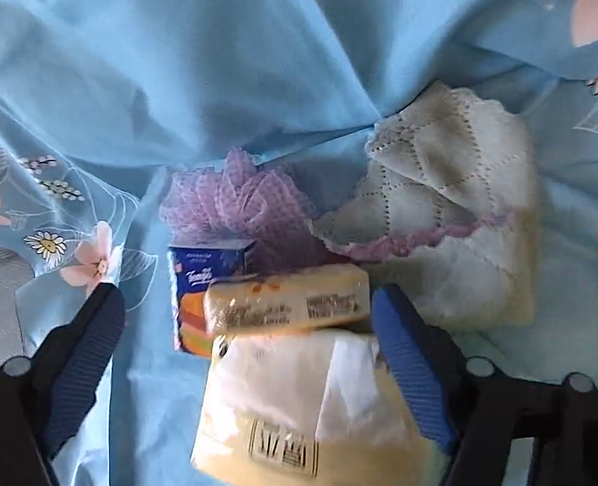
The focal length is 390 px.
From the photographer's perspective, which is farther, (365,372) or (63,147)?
(63,147)

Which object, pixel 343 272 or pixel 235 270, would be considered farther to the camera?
pixel 235 270

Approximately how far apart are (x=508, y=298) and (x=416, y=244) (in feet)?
0.176

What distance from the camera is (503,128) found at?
161mm

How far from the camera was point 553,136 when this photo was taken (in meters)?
0.168

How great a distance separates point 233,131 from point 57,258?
33.9 cm

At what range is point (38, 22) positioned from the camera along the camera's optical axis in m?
0.157

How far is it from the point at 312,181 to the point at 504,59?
0.135 meters

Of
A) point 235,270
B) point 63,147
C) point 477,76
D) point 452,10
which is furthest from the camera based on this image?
point 63,147

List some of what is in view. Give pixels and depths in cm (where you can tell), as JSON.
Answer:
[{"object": "purple mesh pouf", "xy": [244, 198]}, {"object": "large yellow tissue pack", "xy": [313, 430], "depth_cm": 14.7}, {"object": "blue Tempo pack", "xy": [200, 286]}, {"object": "white quilted cloth", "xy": [444, 217], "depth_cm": 18.3}, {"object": "small tissue pack", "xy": [288, 308], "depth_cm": 16.8}]

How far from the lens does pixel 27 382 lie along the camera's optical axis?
6.3 cm

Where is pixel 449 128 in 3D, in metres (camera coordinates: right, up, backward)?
(0.078, 0.055, -0.178)

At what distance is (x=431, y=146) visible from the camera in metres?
0.183

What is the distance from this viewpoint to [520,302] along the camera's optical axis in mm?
153

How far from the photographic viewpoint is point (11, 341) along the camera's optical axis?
0.456m

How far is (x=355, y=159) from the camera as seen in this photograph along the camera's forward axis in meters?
0.223

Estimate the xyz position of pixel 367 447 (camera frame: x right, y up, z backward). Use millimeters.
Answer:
(29, -82, -137)

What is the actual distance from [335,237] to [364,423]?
112mm
